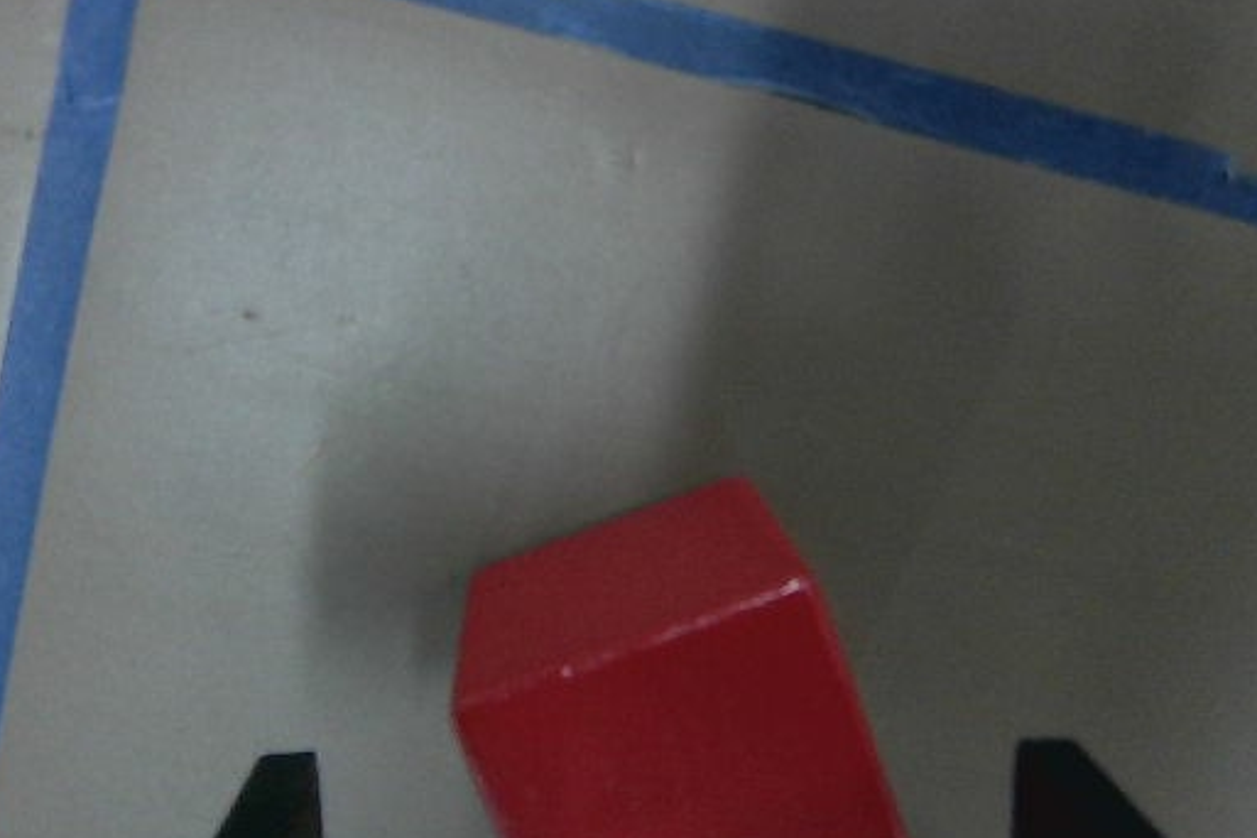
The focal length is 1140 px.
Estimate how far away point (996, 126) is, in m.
0.176
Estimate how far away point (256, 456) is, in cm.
18.3
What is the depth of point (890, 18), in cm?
17.3
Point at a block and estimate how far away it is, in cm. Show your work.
Position in the image: (665, 728)
Endpoints: (490, 814), (851, 682)
Size in pixels = √((851 - 490)² + (814 - 682)²) = 384 px
Actual size ≈ 4.7 cm
Distance = focal length · actual size / size in pixels = 1140 · 4.7 / 384 = 14.0 cm
